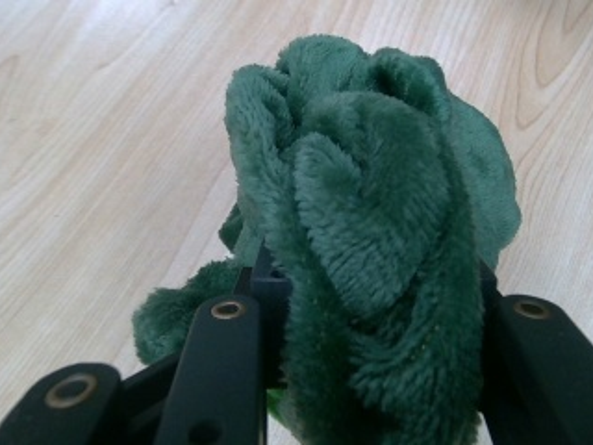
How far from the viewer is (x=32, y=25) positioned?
0.244 m

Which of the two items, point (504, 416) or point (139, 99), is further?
point (139, 99)

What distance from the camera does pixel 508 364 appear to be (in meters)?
0.062

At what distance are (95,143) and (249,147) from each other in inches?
6.67

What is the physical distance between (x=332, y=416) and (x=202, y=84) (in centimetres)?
19.9

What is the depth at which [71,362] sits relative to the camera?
194mm

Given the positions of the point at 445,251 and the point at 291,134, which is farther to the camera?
the point at 291,134

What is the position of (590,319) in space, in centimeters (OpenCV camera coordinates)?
(13.6, 4.5, 17.9)

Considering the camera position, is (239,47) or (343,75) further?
(239,47)

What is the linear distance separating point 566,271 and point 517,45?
125mm

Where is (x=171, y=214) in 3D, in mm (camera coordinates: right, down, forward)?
(-64, -4, 208)

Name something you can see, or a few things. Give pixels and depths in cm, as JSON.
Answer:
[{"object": "cloth", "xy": [373, 230], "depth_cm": 7.0}]

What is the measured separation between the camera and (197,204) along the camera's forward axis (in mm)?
208

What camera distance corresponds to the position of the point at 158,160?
216mm

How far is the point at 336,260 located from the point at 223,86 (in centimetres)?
18.0

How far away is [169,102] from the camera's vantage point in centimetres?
22.4

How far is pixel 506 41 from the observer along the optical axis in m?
0.217

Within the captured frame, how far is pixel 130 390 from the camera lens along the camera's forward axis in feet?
0.217
